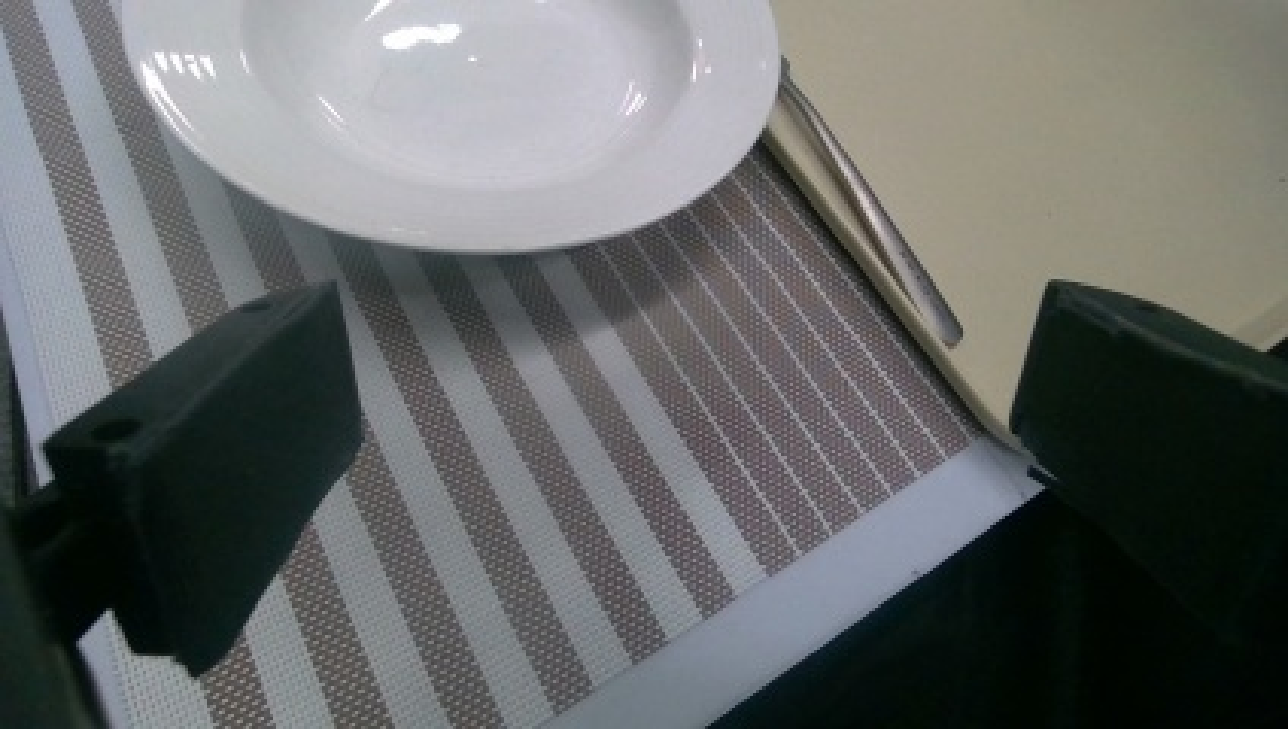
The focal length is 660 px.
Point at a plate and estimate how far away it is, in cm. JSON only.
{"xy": [445, 126], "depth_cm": 23.5}
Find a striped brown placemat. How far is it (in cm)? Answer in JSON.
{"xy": [654, 399], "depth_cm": 20.9}
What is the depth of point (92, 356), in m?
0.184
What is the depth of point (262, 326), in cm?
7.1
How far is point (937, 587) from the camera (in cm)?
19.8
